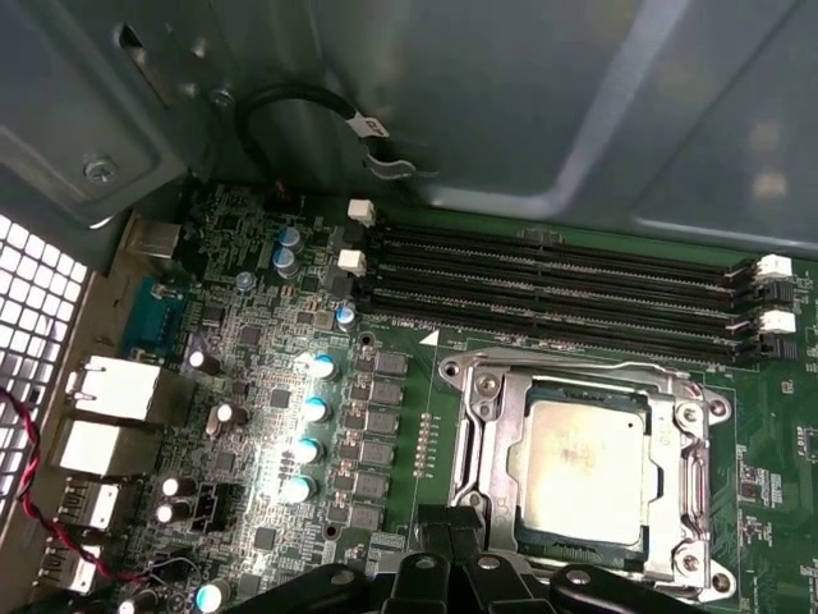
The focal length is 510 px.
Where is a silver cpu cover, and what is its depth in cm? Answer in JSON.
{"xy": [583, 454], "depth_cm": 16.5}
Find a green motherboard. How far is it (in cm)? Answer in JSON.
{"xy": [265, 331], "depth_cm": 18.8}
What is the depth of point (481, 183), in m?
0.189
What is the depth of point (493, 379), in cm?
17.5
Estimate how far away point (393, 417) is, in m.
0.171
